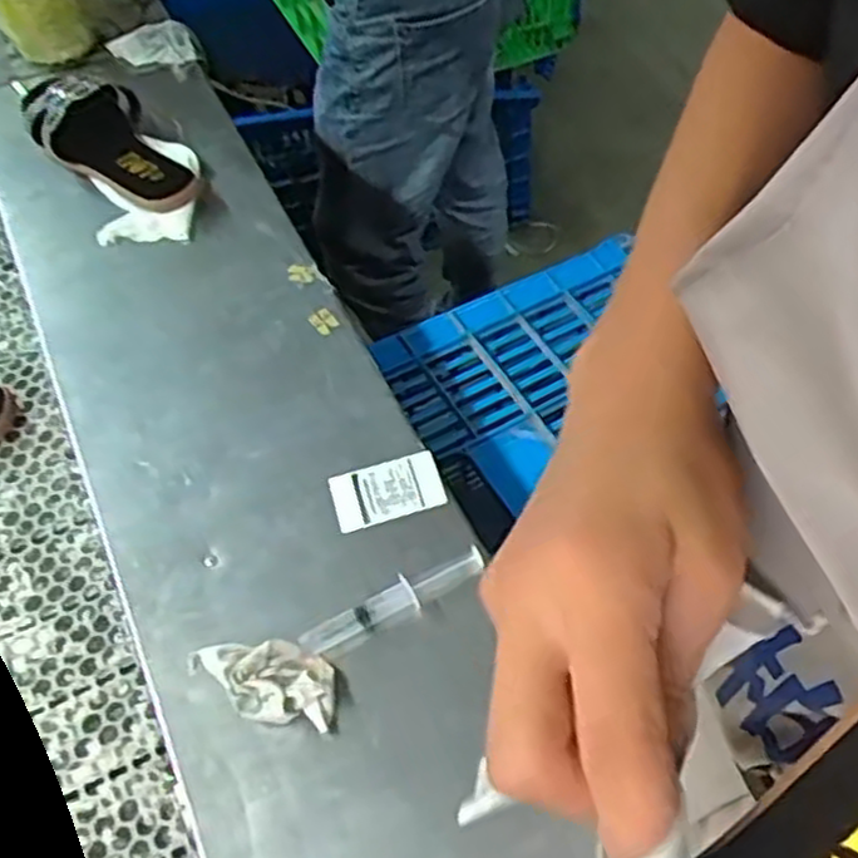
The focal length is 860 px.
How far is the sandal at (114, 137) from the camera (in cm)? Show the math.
Opposite edges: (27, 91), (202, 187)
True size ~ 19.7 cm
Apparent size = sqrt((202 - 27)**2 + (187 - 91)**2) = 200 px
Distance = focal length * true size / apparent size = 860 * 19.7 / 200 = 84.7 cm
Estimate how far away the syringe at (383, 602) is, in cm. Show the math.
Opposite edges: (311, 653), (479, 549)
True size ~ 13.6 cm
Apparent size = sqrt((479 - 311)**2 + (653 - 549)**2) = 198 px
Distance = focal length * true size / apparent size = 860 * 13.6 / 198 = 59.1 cm
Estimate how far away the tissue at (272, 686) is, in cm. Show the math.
Opposite edges: (188, 666), (338, 690)
True size ~ 9.8 cm
Apparent size = sqrt((338 - 188)**2 + (690 - 666)**2) = 152 px
Distance = focal length * true size / apparent size = 860 * 9.8 / 152 = 55.4 cm
